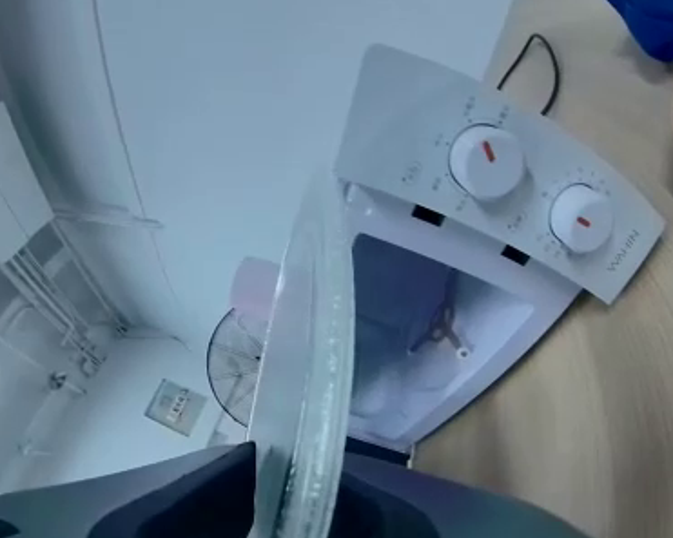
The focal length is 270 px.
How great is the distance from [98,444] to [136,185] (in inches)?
103.25

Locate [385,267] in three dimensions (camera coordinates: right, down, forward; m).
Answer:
(0.097, -0.004, 0.552)

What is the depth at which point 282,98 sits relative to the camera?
36.59 inches

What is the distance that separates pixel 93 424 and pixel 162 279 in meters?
1.89

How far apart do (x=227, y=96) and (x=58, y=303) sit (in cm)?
235.2

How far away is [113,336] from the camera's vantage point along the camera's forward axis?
2461 millimetres

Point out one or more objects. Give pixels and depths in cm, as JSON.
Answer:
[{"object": "microwave", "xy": [456, 310], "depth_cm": 38.6}]

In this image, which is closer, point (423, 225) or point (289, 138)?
point (423, 225)

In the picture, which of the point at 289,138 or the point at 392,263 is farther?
the point at 289,138

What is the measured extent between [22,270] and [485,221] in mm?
2623

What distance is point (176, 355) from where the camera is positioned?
2587 millimetres

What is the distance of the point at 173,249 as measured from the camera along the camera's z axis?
1615 millimetres

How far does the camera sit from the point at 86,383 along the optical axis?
203.6 cm

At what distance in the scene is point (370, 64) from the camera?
138mm

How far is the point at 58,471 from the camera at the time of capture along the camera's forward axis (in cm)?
134.9

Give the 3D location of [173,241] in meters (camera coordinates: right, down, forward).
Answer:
(-1.036, -0.205, 1.563)

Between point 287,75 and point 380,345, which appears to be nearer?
point 380,345

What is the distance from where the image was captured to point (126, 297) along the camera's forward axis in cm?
228.6
